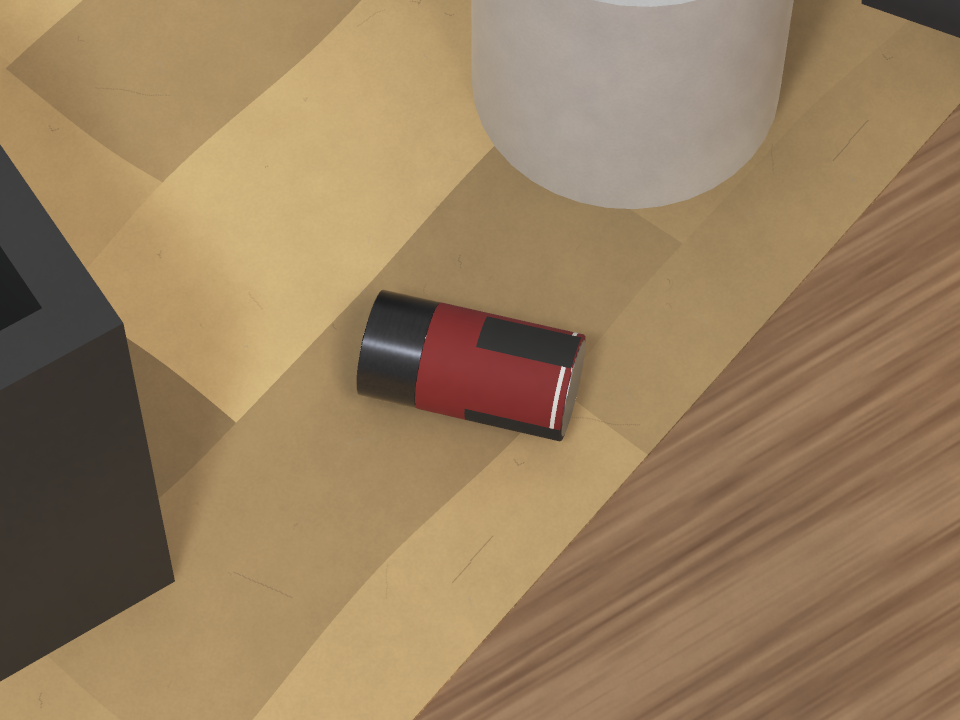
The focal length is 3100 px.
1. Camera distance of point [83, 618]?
The camera is 710 mm from point [83, 618].
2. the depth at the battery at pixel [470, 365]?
It's 723 mm away.
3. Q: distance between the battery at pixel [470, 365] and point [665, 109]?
About 77 mm apart.
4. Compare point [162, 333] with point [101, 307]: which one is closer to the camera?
I'd say point [101, 307].
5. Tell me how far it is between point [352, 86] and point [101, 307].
Close to 186 mm.
